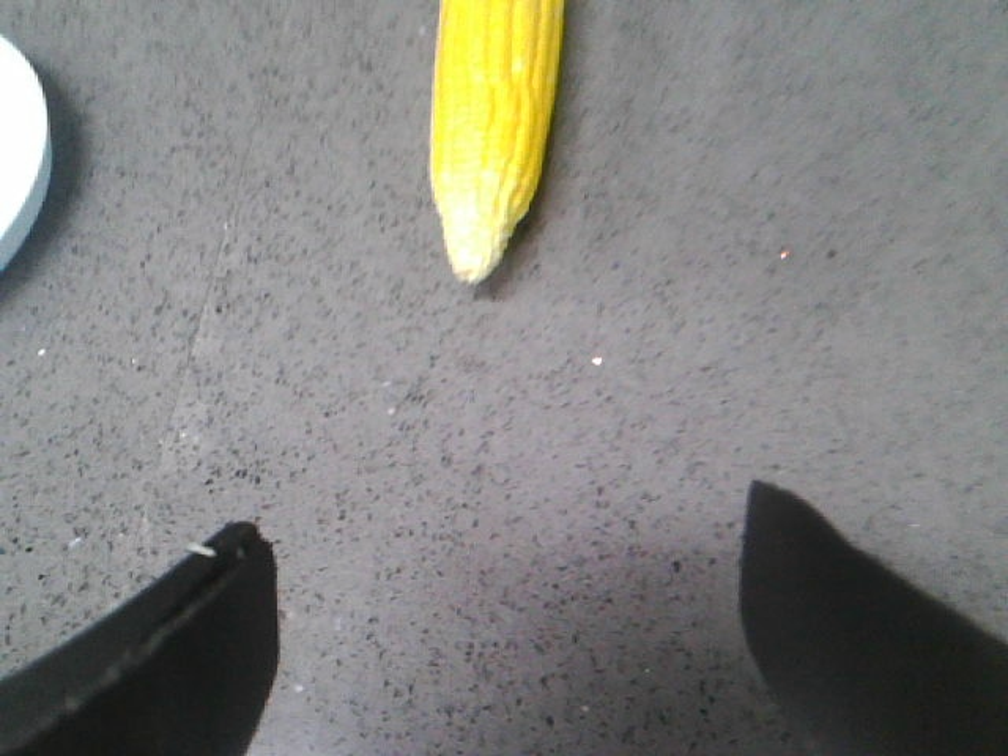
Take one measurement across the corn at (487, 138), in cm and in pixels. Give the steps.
Physical span ≈ 4.2 cm
Edges: (431, 133), (544, 144)
Span in the image = √((544 − 431)² + (144 − 133)²) = 114 px
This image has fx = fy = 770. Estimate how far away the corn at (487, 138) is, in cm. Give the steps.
Distance = focal length × physical span / span in the image = 770 × 4.2 / 114 = 28.4 cm
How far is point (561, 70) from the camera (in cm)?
34.5
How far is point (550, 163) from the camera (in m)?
0.321
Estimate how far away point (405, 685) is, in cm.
23.5
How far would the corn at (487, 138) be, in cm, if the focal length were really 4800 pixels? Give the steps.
Distance = focal length × physical span / span in the image = 4800 × 4.2 / 114 = 176.8 cm
